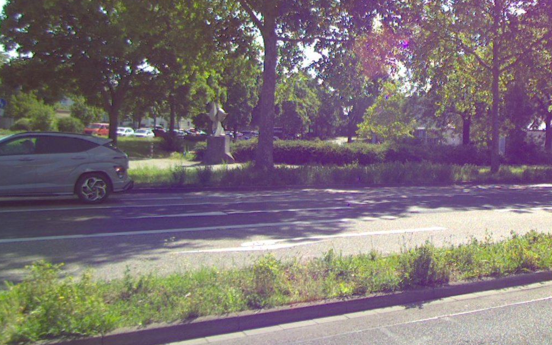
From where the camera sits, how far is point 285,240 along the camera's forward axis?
7974 millimetres

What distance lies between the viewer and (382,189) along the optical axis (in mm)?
16018

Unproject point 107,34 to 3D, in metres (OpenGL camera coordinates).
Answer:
(-9.21, 7.42, -31.86)

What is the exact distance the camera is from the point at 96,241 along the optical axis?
8048 millimetres

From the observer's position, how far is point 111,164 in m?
13.1

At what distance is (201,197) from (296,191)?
9.74 feet

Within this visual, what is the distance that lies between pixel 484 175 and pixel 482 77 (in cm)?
951

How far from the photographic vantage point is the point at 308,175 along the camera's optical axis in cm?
1853

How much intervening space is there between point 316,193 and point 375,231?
571 centimetres

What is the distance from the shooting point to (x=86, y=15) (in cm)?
3208

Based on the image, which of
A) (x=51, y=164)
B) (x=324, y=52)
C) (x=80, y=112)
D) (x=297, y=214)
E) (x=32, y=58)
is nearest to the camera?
(x=297, y=214)

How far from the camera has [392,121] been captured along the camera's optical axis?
6557cm

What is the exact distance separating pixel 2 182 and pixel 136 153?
2673 millimetres

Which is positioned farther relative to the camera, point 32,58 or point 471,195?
point 32,58

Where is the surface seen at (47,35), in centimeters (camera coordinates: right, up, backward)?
(-1252, 738, -3240)

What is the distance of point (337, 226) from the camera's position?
920cm

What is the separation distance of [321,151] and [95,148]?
18.9m

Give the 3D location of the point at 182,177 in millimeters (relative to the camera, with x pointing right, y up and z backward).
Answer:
(-2774, -129, -17293)

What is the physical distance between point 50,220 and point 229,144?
22.1m

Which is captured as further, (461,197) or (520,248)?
(461,197)

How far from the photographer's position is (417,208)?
38.0ft

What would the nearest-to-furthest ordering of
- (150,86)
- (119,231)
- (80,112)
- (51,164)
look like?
(119,231) < (51,164) < (150,86) < (80,112)

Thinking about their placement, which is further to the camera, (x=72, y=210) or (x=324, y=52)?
(x=324, y=52)
